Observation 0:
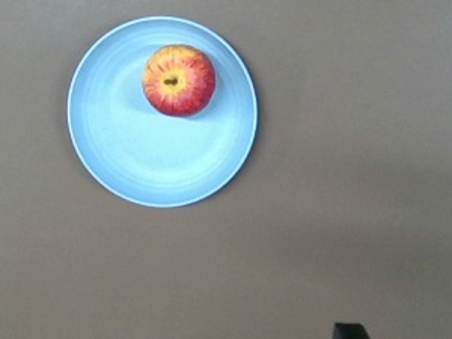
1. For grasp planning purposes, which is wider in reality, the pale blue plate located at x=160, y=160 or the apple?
pale blue plate
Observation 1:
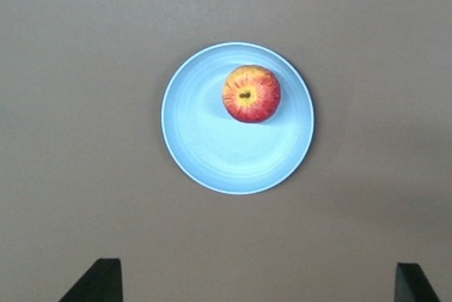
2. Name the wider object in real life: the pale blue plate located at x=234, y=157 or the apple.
pale blue plate
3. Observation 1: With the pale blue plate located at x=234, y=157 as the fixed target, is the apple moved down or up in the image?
down
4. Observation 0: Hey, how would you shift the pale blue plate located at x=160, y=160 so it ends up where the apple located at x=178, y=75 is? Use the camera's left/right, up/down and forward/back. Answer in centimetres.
right by 2.2, up by 8.4 and back by 6.8
